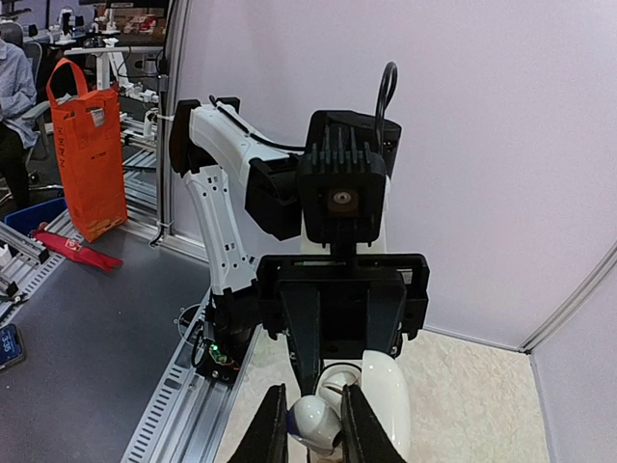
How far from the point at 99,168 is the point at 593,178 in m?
1.005

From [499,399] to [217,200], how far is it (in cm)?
72.3

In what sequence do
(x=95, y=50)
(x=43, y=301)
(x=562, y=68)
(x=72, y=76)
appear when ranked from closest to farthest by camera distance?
1. (x=562, y=68)
2. (x=43, y=301)
3. (x=72, y=76)
4. (x=95, y=50)

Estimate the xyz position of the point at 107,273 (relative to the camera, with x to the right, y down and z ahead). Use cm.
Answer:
(-42.7, 9.1, 60.0)

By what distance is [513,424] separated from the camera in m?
0.543

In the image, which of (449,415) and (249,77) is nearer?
(249,77)

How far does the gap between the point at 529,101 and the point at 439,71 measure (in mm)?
171

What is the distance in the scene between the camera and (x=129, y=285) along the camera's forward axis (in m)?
0.597

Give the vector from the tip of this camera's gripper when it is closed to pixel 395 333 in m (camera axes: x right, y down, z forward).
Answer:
(0.040, -0.003, 0.056)

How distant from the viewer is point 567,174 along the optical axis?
49.3 centimetres

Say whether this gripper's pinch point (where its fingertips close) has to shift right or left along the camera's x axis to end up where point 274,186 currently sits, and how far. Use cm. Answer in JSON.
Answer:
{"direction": "left", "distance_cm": 3.4}

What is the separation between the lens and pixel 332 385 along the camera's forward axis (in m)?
0.113

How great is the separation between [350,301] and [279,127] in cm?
44.5

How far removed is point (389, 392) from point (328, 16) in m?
0.510

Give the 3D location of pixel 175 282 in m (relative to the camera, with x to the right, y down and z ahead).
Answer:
(-0.279, 0.108, 0.641)

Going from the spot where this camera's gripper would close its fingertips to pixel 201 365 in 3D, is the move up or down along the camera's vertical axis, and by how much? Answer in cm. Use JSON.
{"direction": "down", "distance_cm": 17.6}

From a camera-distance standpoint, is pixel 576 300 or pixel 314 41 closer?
pixel 314 41

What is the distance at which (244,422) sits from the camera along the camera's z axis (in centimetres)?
46.0

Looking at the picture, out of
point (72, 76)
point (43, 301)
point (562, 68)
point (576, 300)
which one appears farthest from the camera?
point (576, 300)

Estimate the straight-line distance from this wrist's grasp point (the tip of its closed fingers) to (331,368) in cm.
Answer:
3.4

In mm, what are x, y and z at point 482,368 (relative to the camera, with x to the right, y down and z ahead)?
(406, 327, 655)

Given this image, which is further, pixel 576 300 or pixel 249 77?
pixel 576 300

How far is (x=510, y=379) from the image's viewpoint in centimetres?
64.2

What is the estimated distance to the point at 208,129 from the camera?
15.64 inches

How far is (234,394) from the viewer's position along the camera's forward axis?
495 mm

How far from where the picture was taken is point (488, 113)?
47.2cm

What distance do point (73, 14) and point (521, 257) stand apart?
164.31 inches
